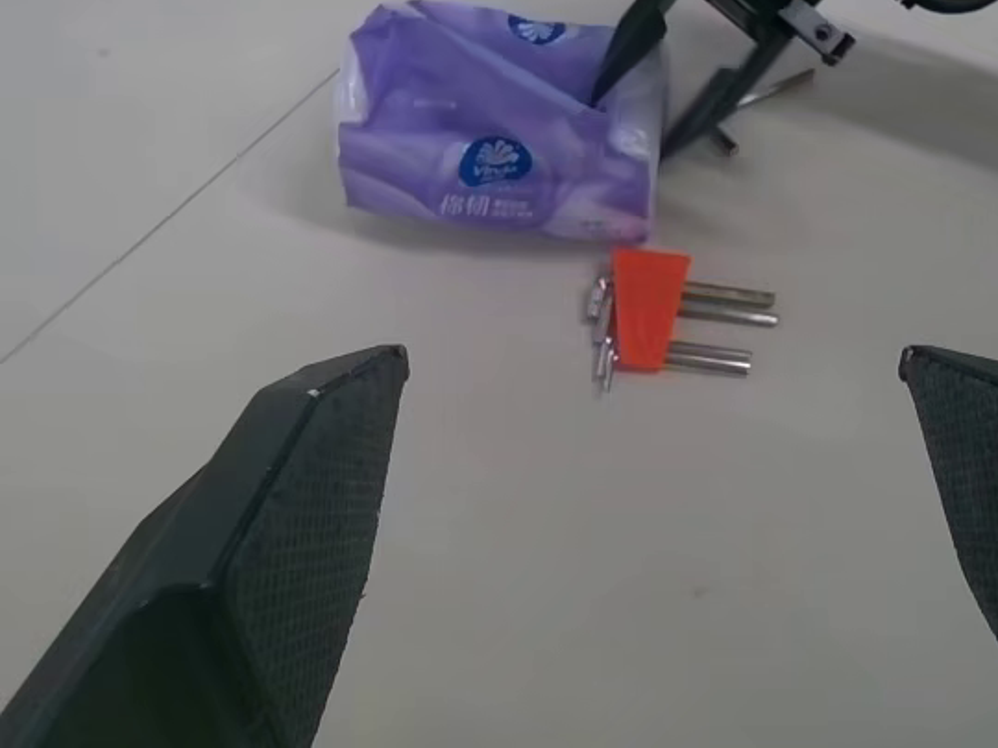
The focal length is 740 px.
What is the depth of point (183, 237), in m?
0.286
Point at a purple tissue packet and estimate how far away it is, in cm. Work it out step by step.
Pixel: (485, 141)
Endpoints: (337, 98), (658, 139)
Size in the image = √((658 − 337)² + (139 − 98)²) = 324 px
Physical size ≈ 12.0 cm
Distance from the camera = focal length × physical size ÷ size in the image = 740 × 12.0 ÷ 324 = 27.4 cm
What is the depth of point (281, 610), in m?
0.065
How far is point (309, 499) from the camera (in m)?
0.071
